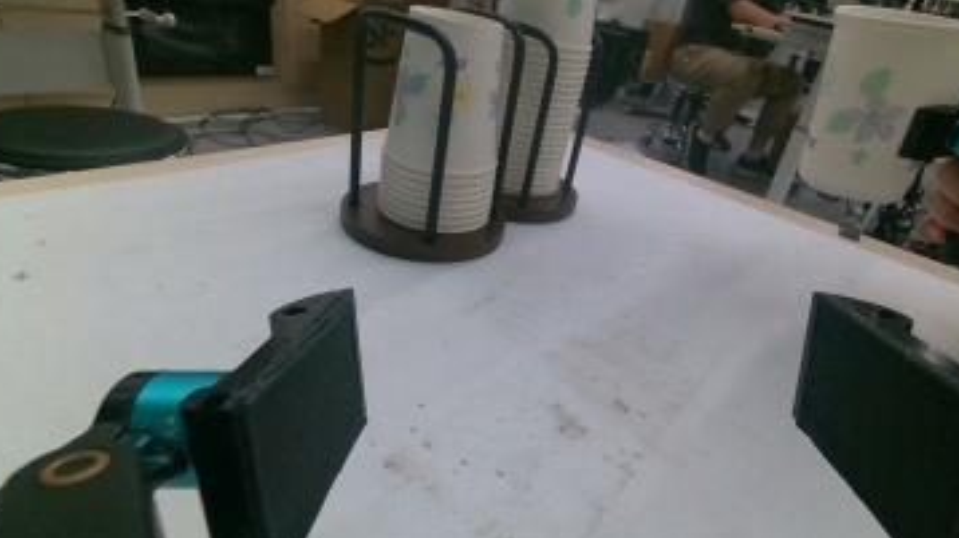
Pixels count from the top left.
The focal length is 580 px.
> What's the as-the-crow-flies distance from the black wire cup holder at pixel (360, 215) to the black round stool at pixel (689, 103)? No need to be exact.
129 in
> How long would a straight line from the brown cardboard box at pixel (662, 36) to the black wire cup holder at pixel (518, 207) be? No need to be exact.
151 in
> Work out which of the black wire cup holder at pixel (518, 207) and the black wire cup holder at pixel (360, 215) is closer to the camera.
The black wire cup holder at pixel (360, 215)
